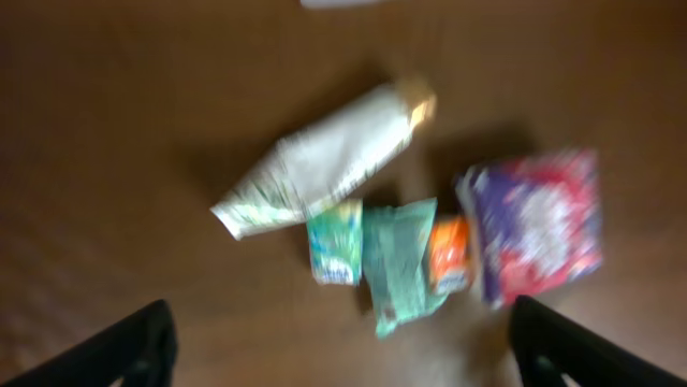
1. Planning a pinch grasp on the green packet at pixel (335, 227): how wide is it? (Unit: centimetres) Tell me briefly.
Something like 4.8 cm.
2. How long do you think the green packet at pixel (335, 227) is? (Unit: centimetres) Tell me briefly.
7.1 cm end to end.
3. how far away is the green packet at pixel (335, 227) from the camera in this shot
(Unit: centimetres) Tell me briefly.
That's 31.3 cm.
